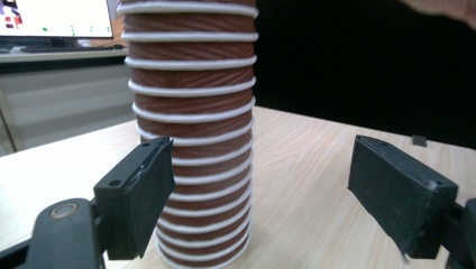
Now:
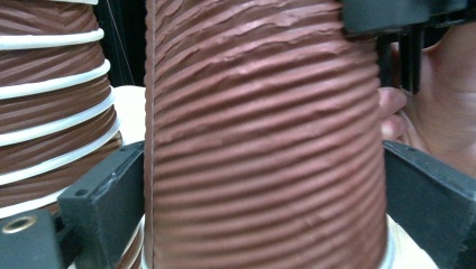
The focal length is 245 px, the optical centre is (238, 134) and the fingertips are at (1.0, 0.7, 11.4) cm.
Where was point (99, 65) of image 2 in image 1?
[251, 79]
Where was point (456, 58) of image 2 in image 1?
out of view
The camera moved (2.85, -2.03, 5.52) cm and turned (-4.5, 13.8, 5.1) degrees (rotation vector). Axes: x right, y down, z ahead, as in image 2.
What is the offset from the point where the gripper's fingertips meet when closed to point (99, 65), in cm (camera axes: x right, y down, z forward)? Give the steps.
Match in image 1: (251, 79)
Lens distortion: small
Corrected for the turn = (251, 79) rotated by (4.5, -13.8, -5.1) degrees = (185, 59)
Parallax in x = 185 - 99 = 86 px
Pixels from centre = 185 - 238 = -53 px
Depth = (focal length × move right - pixels from centre × move ahead) / parallax = (245 × 2.85 - (-53) × 5.52) / 86 = (698.25 - (-292.56)) / 86 = 990.81 / 86 = 11.5 cm
Right of the camera = (x - centre x) × depth / focal length = (99 - 238) × 11.5 / 245 = -6.5 cm
Down from the camera = (y - centre y) × depth / focal length = (65 - 134) × 11.5 / 245 = -3.2 cm
From the fingertips = (right, down, depth) - fingertips = (-6.5, -3.2, 11.5) - (1.0, 0.7, 11.4) = (-7.5, -3.9, 0.1) cm
Between the fingers? no
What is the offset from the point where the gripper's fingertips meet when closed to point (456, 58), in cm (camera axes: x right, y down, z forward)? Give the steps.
Match in image 1: out of view, so can't triangulate
Depth by eye ≈ 11.9 cm
Right of the camera = (x - centre x) × depth / focal length = (456 - 238) × 11.9 / 245 = 10.6 cm
Down from the camera = (y - centre y) × depth / focal length = (58 - 134) × 11.9 / 245 = -3.7 cm
From the fingertips = (right, down, depth) - fingertips = (10.6, -3.7, 11.9) - (1.0, 0.7, 11.4) = (9.6, -4.4, 0.5) cm
Between the fingers? no
